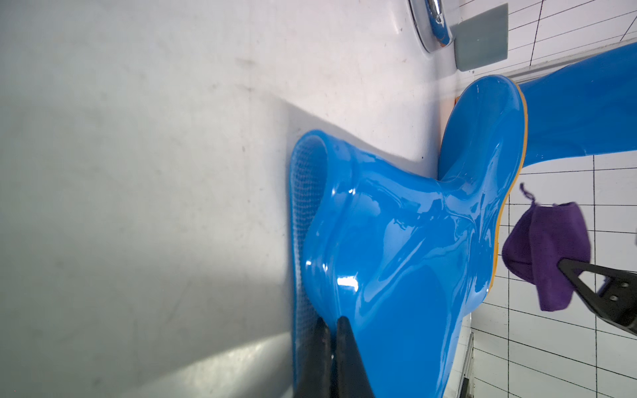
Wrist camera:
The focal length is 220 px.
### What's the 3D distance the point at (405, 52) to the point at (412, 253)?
15.7 cm

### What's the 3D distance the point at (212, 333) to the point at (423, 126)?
24.8 cm

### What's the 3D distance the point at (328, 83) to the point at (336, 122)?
1.7 cm

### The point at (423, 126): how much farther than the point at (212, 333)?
17.5 cm

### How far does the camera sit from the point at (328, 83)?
10.3 cm

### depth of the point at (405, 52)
18.9 cm

